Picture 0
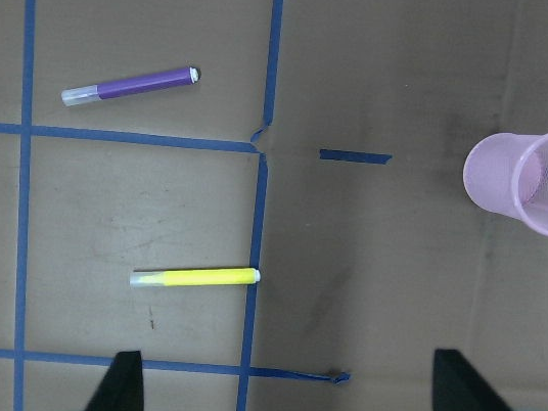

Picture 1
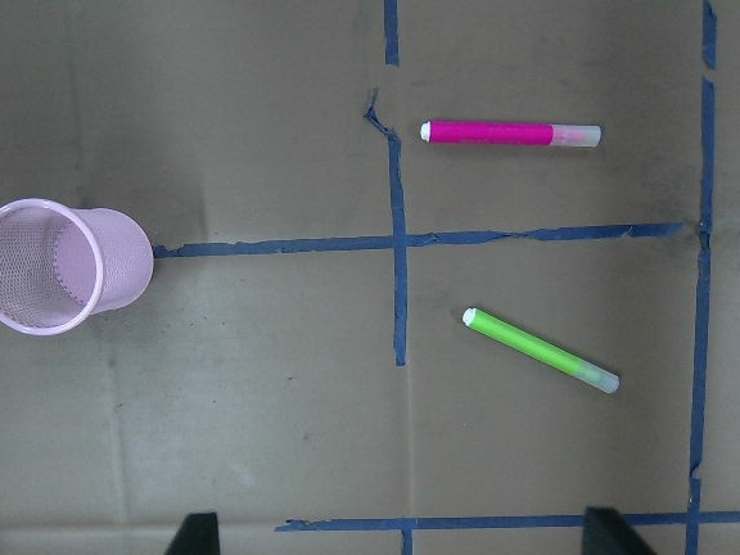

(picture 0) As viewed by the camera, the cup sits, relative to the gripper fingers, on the right.
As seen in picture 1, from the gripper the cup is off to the left.
